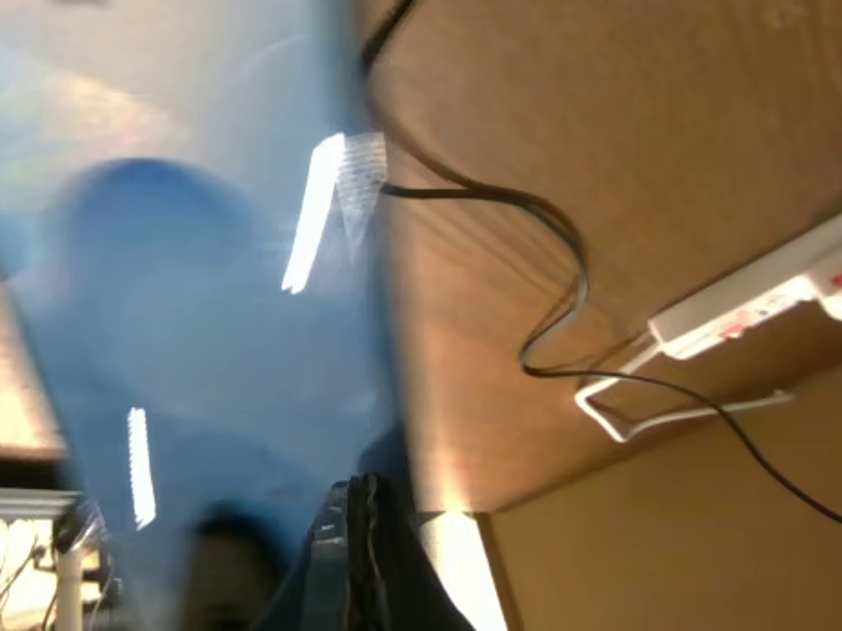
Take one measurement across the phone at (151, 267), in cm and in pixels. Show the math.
Actual span ≈ 17.9 cm
Edge pixels: (19, 325), (383, 168)
Apparent span = √((383 - 19)² + (325 - 168)²) = 396 px
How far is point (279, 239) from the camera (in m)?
0.255
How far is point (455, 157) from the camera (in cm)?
26.3
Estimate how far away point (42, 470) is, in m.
0.399
